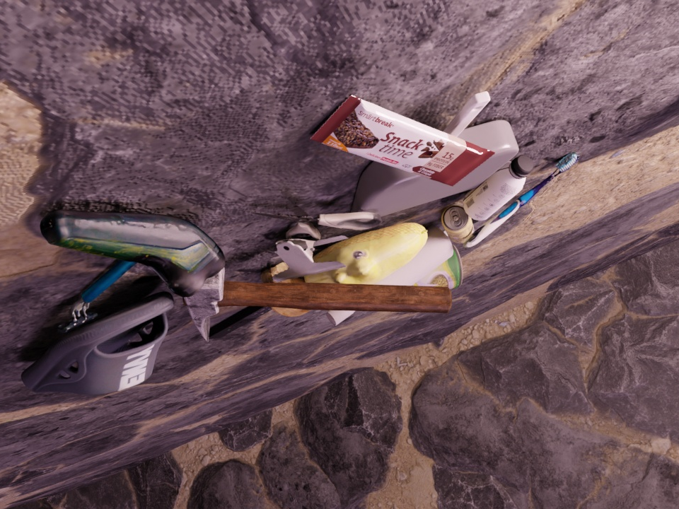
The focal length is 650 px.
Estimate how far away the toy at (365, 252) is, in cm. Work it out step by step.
Edge pixels: (304, 277), (426, 242)
True size across the line of sight ≈ 15.8 cm
Apparent size = sqrt((426 - 304)^2 + (277 - 242)^2) = 127 px
Distance from the camera = focal length * true size / apparent size = 650 * 15.8 / 127 = 80.9 cm
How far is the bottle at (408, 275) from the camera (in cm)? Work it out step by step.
Edge pixels: (334, 325), (445, 234)
True size across the line of sight ≈ 19.4 cm
Apparent size = sqrt((445 - 334)^2 + (325 - 234)^2) = 144 px
Distance from the camera = focal length * true size / apparent size = 650 * 19.4 / 144 = 87.6 cm
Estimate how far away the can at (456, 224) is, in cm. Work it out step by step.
Edge pixels: (445, 209), (468, 240)
True size across the line of sight ≈ 5.3 cm
Apparent size = sqrt((468 - 445)^2 + (240 - 209)^2) = 39 px
Distance from the camera = focal length * true size / apparent size = 650 * 5.3 / 39 = 88.3 cm
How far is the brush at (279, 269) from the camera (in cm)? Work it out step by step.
Edge pixels: (278, 263), (296, 316)
True size across the line of sight ≈ 7.7 cm
Apparent size = sqrt((296 - 278)^2 + (316 - 263)^2) = 56 px
Distance from the camera = focal length * true size / apparent size = 650 * 7.7 / 56 = 89.4 cm
